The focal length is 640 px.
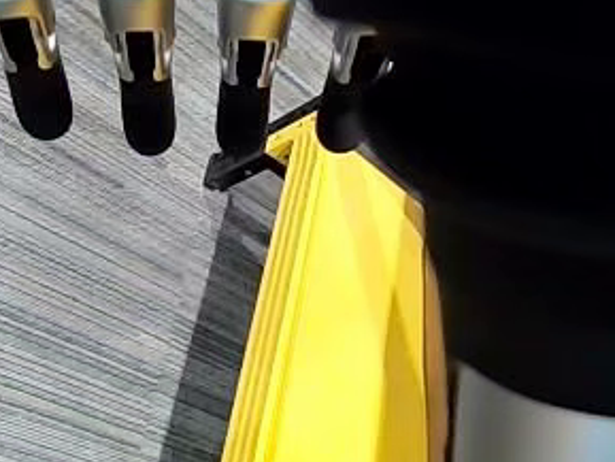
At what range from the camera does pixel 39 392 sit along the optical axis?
0.55m

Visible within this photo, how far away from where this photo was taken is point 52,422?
55.2cm

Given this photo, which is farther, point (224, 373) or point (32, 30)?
point (224, 373)

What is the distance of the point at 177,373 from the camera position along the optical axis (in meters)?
0.65

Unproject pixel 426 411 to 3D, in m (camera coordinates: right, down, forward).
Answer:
(0.111, 0.171, 0.609)

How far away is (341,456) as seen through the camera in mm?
514

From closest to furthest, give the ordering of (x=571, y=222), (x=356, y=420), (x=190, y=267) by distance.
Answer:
(x=571, y=222), (x=356, y=420), (x=190, y=267)

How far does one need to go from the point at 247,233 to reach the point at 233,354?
0.15 meters

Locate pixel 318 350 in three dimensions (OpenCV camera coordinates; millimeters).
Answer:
(9, 100, 538)

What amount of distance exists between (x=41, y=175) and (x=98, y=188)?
0.192 feet

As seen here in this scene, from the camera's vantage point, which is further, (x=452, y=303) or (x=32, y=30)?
(x=32, y=30)

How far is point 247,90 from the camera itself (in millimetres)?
165

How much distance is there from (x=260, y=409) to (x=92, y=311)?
0.21 m

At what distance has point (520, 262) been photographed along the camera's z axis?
63mm

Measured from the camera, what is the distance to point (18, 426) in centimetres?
53.4

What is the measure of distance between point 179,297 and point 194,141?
0.622ft

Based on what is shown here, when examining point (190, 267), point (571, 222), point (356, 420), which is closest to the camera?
point (571, 222)

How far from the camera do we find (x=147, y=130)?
0.18 m

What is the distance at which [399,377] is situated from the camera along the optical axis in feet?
1.96

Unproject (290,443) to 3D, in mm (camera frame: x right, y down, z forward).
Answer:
(-13, 167, 493)

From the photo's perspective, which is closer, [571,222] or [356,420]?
[571,222]

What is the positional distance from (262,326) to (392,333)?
126mm

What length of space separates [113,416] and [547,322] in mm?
590
